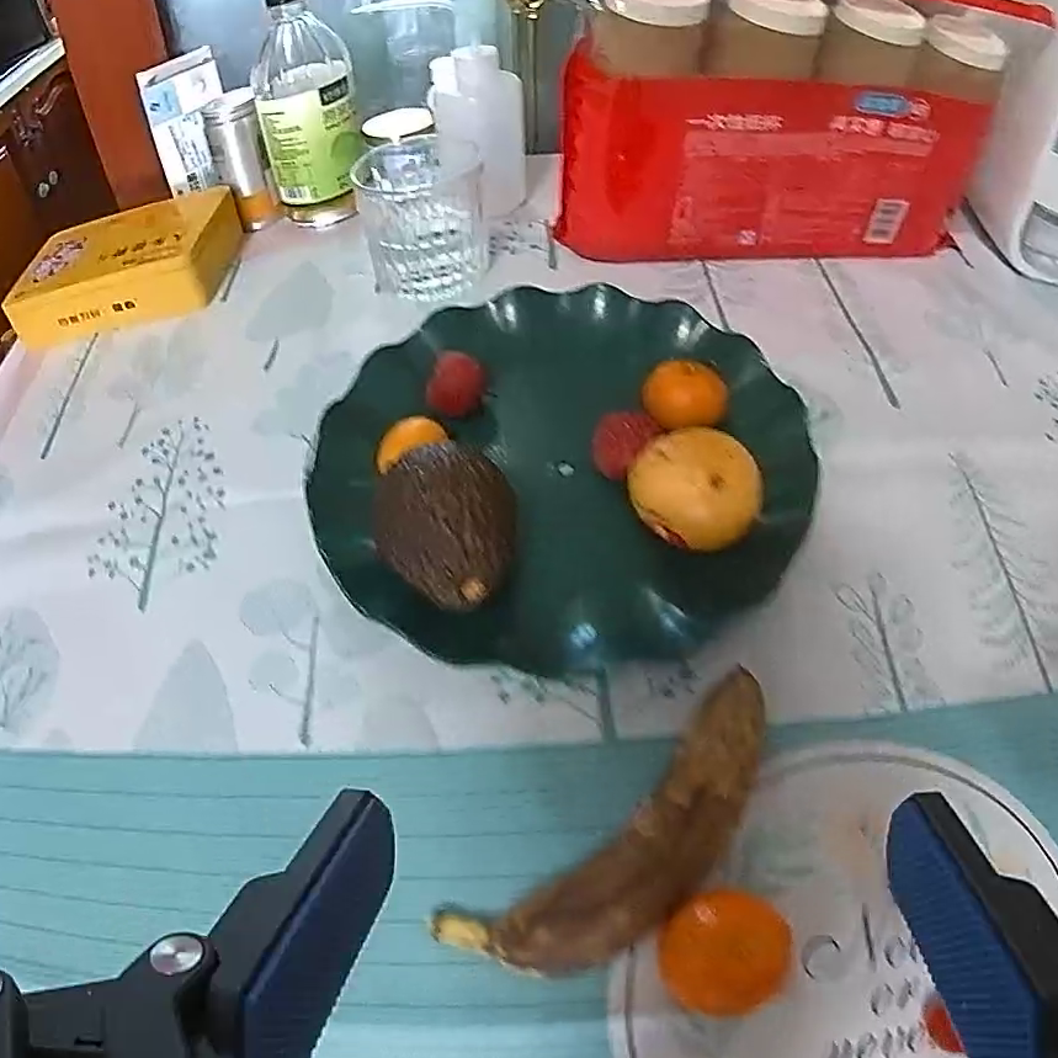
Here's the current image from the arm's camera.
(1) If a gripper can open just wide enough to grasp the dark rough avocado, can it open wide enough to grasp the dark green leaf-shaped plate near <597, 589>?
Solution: no
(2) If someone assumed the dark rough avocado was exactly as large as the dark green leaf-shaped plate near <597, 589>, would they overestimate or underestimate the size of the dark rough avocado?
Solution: overestimate
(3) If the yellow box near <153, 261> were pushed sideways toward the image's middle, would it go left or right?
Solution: right
